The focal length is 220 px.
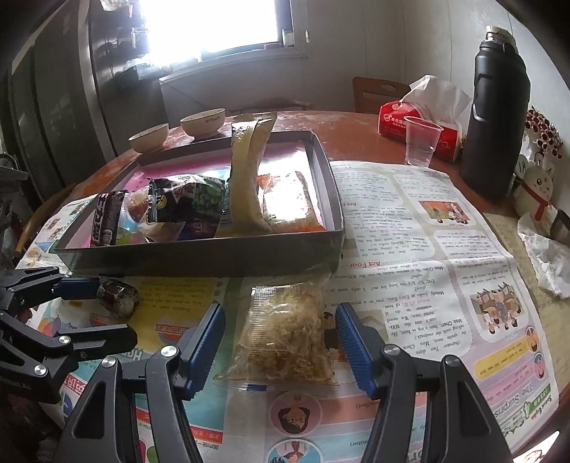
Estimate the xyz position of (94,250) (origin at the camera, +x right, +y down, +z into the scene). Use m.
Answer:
(-0.165, 0.012, 0.137)

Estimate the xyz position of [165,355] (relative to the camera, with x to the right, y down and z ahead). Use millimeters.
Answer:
(-47, 47, 66)

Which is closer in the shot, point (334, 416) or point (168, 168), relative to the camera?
point (334, 416)

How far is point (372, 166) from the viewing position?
0.936 feet

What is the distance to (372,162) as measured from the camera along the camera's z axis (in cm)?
30.4

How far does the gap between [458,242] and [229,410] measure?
0.766ft

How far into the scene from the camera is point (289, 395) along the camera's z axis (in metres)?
0.094

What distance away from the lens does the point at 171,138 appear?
55.1cm

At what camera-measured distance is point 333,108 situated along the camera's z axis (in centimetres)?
115.9

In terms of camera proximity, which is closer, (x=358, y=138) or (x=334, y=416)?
(x=334, y=416)

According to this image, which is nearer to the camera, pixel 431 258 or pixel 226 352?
pixel 226 352

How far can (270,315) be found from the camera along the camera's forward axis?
0.344 ft

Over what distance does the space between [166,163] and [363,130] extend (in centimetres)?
41.8

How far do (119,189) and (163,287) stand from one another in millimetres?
226

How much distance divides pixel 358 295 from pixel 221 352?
0.318 feet

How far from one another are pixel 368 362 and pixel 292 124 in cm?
54.1

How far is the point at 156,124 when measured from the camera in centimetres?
105.5

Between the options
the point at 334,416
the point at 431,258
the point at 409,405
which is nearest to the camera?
the point at 409,405

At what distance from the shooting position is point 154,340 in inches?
4.64

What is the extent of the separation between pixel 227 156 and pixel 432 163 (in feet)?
1.126

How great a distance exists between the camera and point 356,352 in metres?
0.080

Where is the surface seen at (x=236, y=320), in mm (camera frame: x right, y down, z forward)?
(-31, 57, 131)

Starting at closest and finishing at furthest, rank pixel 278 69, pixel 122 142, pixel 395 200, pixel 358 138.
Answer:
pixel 395 200
pixel 358 138
pixel 122 142
pixel 278 69
